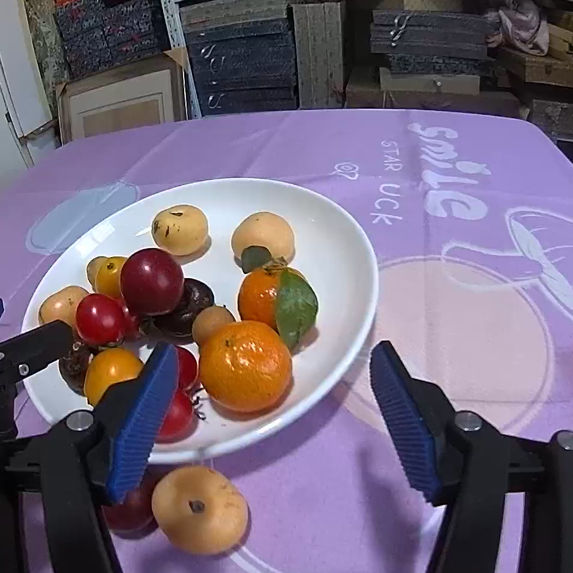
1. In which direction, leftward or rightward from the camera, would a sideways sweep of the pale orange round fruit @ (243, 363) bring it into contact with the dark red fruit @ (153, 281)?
leftward
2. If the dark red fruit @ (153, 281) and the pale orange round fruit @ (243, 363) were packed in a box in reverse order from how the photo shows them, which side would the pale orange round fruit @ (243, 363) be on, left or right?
left
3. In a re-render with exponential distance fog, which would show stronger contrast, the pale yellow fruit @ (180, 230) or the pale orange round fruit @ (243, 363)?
the pale orange round fruit
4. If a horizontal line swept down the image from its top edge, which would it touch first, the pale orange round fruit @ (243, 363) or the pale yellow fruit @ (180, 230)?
the pale yellow fruit
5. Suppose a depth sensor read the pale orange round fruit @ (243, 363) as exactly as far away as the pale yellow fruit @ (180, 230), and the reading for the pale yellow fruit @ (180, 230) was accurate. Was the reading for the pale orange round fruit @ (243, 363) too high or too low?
too high
